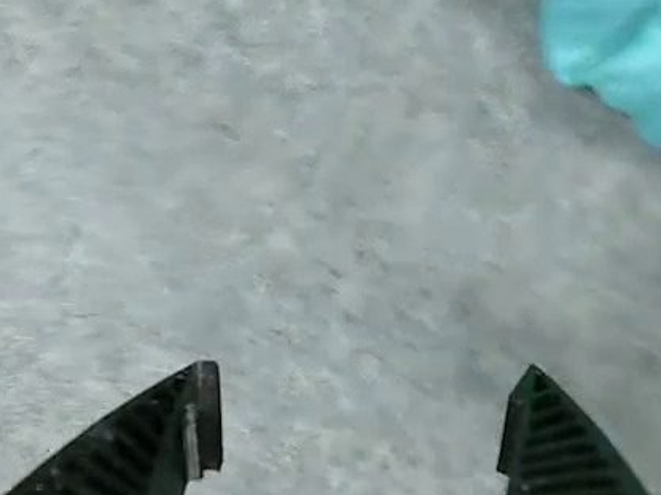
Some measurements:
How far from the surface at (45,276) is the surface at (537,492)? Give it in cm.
16.7
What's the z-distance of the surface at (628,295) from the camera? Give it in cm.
22.0
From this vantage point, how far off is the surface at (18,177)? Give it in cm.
21.2
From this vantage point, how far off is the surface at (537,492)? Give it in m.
0.098
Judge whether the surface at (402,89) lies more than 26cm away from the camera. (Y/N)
N
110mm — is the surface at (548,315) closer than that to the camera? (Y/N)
N
